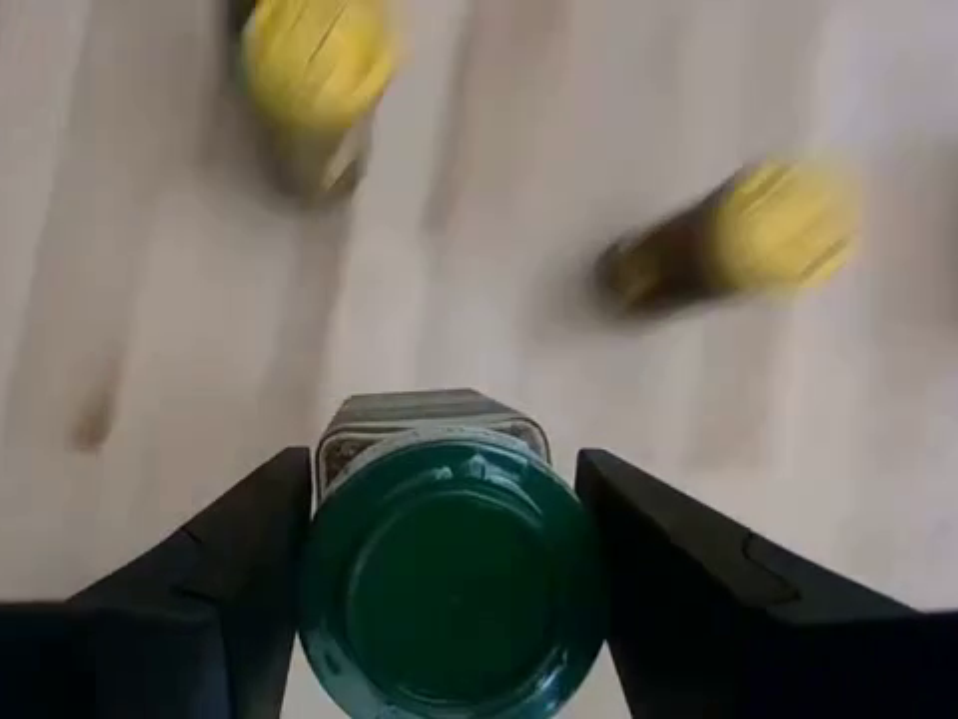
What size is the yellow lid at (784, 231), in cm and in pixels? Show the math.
Real span ≈ 4.4 cm
Opposite edges: (784, 164), (784, 286)
Apparent span = 286 − 164 = 122 px
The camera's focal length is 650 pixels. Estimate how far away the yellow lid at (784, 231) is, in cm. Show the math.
Distance = focal length × real span ÷ apparent span = 650 × 4.4 ÷ 122 = 23.4 cm
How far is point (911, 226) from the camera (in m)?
0.359
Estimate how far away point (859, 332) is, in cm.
35.1
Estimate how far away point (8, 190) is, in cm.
29.8
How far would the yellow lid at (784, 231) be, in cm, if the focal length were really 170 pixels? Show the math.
Distance = focal length × real span ÷ apparent span = 170 × 4.4 ÷ 122 = 6.1 cm
